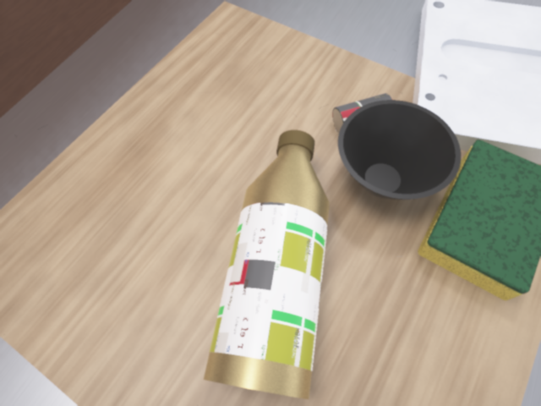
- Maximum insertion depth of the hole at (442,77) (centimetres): 0.3
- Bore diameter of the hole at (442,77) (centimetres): 0.9
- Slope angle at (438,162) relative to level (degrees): 62
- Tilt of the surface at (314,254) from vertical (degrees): 38
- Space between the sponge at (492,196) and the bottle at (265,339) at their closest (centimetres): 7.4
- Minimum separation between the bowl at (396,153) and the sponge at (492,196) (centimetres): 1.5
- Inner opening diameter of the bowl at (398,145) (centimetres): 8.3
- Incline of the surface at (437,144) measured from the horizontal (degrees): 62
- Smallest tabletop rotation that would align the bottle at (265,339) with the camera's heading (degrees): 12
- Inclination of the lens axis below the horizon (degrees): 63
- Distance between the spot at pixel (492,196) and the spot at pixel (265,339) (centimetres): 20.4
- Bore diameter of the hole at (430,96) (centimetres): 1.0
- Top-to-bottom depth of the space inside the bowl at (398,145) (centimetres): 4.7
